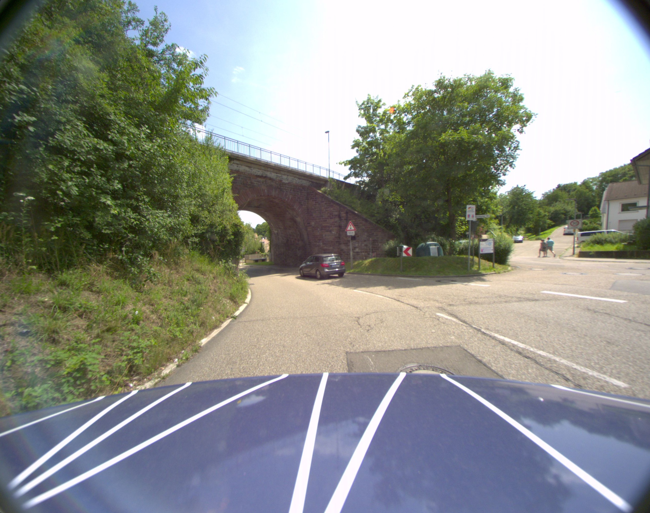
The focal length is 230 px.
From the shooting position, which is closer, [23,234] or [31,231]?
[23,234]

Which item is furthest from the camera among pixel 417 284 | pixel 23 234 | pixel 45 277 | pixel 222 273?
pixel 417 284

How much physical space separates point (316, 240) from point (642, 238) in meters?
23.4

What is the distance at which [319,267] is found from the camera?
1413 centimetres

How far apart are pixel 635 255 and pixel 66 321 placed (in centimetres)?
2630

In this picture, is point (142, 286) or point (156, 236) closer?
point (142, 286)

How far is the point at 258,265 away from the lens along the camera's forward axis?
34275mm

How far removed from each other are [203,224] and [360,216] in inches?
587

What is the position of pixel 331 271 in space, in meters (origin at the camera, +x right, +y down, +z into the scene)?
(0.30, 0.71, 13.00)

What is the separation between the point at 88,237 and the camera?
407 cm

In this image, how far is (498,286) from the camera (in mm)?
8509

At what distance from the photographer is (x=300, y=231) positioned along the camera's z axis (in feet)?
79.6

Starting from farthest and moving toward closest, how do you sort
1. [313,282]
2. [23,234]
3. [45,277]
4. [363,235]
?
[363,235] → [313,282] → [23,234] → [45,277]

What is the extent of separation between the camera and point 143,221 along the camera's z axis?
4961mm

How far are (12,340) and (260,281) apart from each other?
14.6 m

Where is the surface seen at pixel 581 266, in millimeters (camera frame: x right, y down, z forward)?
(14551, 423, 13007)

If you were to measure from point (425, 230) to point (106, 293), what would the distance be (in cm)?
2324

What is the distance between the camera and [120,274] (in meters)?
4.71

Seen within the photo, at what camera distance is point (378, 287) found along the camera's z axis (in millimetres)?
10282

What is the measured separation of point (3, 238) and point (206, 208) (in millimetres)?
5897

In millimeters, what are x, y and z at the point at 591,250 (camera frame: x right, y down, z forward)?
(20523, -632, 17672)

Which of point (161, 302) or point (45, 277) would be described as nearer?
point (45, 277)

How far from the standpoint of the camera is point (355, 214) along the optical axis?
69.6ft
